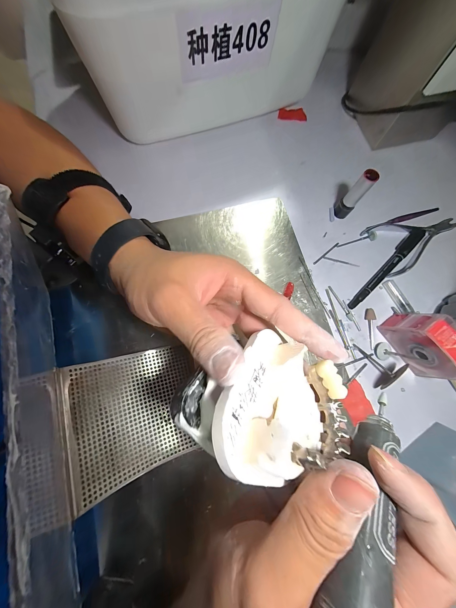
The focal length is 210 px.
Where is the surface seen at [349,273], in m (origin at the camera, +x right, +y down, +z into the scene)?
(0.145, -0.036, 0.254)

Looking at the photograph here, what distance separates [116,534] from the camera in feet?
0.602

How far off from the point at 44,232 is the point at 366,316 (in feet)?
1.079

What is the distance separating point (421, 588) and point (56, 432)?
20.9 centimetres

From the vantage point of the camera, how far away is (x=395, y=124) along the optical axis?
264 millimetres

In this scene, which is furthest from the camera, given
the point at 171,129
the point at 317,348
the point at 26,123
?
the point at 171,129

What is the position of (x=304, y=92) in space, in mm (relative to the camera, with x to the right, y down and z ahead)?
(106, -293, 297)

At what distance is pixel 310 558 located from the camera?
8.1 cm

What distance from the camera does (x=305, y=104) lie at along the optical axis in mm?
314

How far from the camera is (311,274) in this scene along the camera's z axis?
0.252m

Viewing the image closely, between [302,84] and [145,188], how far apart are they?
256 millimetres

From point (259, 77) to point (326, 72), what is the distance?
17.1 centimetres

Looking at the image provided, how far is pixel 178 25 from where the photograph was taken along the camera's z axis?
0.184 meters

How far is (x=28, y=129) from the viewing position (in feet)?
0.630

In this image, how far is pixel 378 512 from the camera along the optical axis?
9.3 cm

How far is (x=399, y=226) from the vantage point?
0.879ft

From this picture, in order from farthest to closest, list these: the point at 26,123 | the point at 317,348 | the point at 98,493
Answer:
the point at 26,123 > the point at 98,493 > the point at 317,348

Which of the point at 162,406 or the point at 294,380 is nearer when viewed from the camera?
the point at 294,380

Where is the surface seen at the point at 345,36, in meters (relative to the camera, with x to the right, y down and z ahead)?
(0.178, -0.407, 0.325)

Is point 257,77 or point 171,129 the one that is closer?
point 257,77

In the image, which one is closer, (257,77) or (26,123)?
(26,123)

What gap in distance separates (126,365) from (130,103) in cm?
30.1

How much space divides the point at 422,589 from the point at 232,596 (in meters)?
0.076
